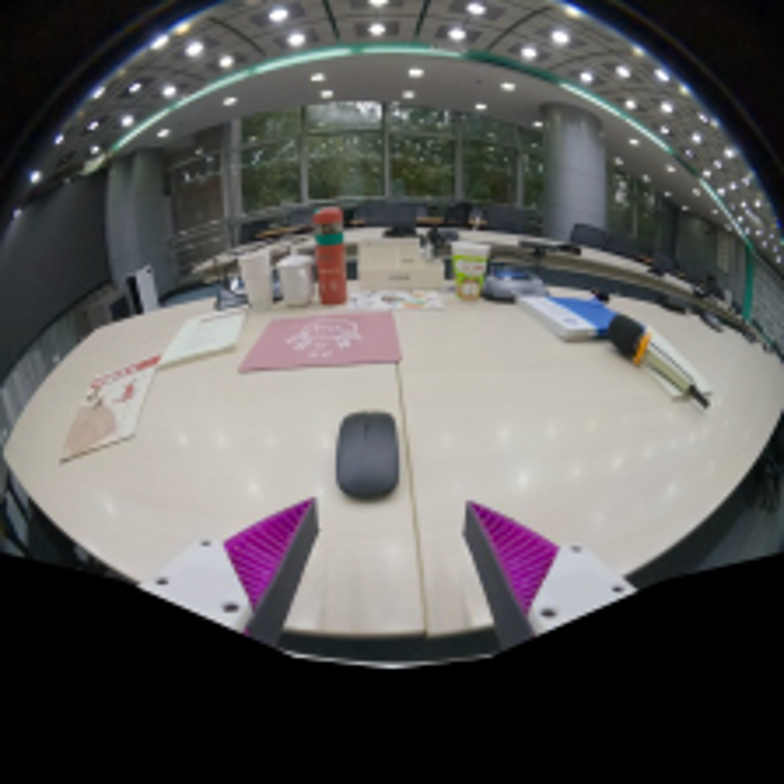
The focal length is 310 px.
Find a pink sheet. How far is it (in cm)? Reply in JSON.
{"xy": [362, 337], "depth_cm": 52.4}
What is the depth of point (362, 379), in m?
0.416
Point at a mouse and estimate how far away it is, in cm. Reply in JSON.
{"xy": [369, 456], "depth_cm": 26.8}
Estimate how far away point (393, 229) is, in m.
1.720
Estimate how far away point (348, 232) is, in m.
2.089
